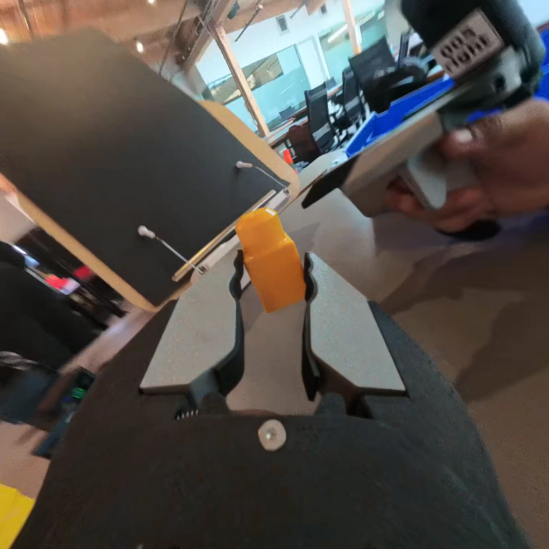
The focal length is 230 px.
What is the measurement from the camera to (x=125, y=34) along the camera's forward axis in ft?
12.97

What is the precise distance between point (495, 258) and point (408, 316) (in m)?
0.10

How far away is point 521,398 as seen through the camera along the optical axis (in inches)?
5.26

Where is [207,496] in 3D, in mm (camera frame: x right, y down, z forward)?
(-12, 40, 42)

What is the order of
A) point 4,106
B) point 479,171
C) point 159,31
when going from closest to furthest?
point 479,171
point 4,106
point 159,31

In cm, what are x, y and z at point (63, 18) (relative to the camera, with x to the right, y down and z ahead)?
(-309.1, -375.3, 337.6)

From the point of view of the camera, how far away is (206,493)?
42 mm

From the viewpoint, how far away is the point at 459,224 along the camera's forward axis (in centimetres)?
19.7

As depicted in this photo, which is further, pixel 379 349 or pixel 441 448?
pixel 379 349

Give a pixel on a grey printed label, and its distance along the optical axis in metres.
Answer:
[466, 44], 0.170 metres

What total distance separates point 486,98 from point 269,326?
0.26m

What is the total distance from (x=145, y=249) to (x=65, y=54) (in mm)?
357

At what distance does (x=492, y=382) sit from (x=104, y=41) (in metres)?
0.68

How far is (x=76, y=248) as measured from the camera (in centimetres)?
25.7

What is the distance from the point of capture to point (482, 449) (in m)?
0.05

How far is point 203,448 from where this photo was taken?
1.88 inches

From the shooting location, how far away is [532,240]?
0.20m

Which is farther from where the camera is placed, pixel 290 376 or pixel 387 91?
pixel 387 91
